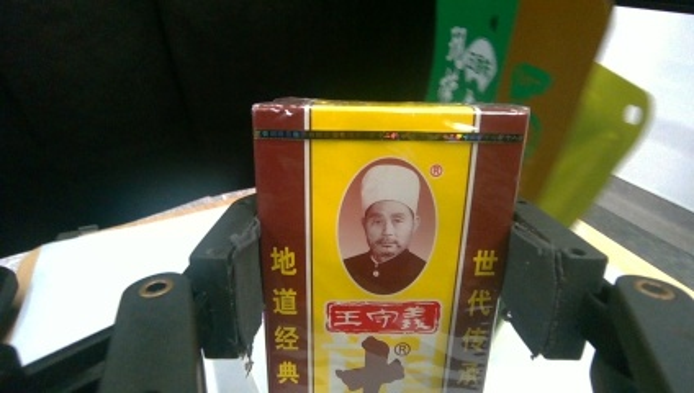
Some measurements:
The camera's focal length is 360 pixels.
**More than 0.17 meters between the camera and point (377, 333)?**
Nope

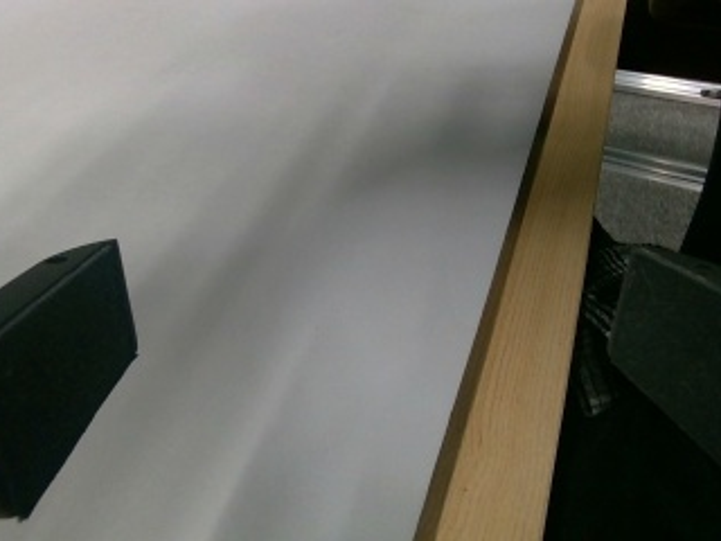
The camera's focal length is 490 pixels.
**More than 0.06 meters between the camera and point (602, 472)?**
Yep

